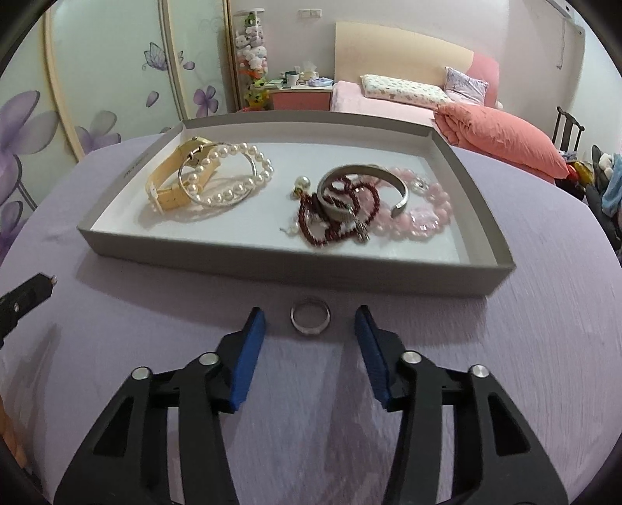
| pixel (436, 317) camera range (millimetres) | 125 |
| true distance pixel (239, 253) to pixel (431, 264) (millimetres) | 97 |
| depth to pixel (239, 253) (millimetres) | 120 |
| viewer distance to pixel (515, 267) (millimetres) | 103 |
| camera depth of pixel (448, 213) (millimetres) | 169 |
